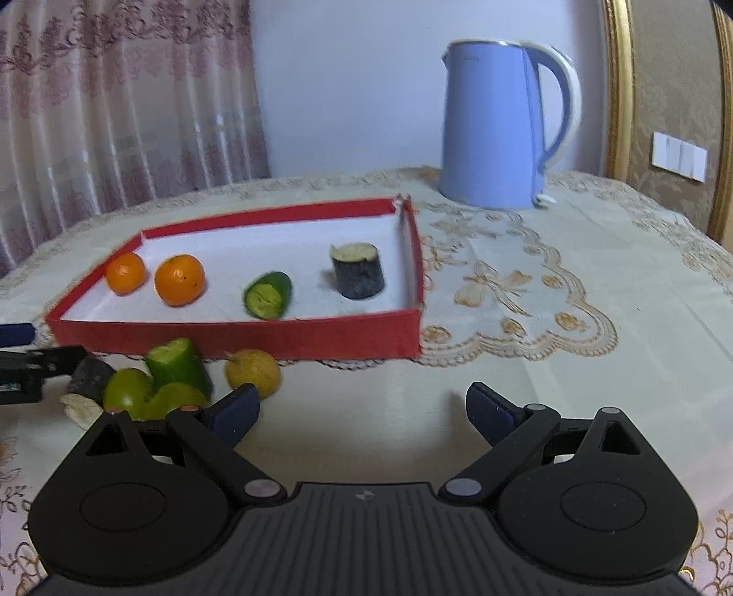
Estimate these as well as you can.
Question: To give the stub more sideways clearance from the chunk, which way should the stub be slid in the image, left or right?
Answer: right

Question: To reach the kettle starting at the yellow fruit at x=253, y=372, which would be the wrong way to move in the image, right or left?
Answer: left

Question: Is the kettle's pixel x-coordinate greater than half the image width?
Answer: yes

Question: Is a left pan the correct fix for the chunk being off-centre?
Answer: yes

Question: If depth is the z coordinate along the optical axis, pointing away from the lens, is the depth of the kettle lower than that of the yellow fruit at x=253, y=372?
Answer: no

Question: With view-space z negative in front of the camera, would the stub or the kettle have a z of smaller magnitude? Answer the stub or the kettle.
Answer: the stub

